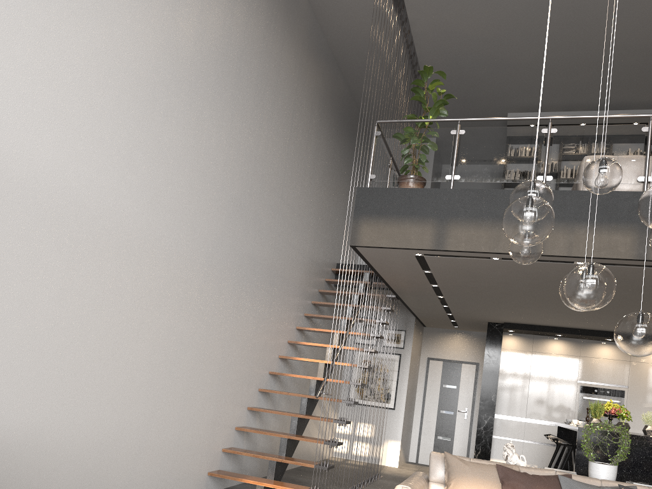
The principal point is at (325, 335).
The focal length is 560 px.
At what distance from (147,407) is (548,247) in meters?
3.73

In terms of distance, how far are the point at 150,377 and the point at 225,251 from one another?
1594 mm

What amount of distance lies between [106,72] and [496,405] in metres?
7.74

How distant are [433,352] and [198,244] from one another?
678 centimetres

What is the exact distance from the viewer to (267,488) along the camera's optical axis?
18.2 ft

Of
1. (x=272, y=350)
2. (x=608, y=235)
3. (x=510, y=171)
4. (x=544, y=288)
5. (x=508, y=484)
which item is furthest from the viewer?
(x=272, y=350)

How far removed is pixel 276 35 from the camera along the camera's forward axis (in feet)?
20.3

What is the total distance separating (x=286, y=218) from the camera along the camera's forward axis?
6966 mm

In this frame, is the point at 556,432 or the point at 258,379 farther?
the point at 556,432

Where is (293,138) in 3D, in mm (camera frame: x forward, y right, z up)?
(6933, -400, 2448)

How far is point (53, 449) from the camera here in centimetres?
365

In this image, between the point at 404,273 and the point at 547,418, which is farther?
the point at 547,418

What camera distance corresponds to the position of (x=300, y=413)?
645 centimetres

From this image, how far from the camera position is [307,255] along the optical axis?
780cm

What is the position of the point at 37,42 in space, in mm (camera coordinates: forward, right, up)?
(3229, -1673, 1693)

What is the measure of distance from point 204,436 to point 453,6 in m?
5.79

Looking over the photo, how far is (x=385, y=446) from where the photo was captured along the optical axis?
9760 millimetres

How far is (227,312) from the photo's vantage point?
573cm

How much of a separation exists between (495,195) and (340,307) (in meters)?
3.40

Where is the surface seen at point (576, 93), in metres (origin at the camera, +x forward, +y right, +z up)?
(8.17, 3.67, 3.55)

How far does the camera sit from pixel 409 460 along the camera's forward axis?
1079cm

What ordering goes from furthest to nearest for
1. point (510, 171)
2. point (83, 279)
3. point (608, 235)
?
1. point (510, 171)
2. point (608, 235)
3. point (83, 279)

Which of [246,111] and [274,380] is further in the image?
[274,380]
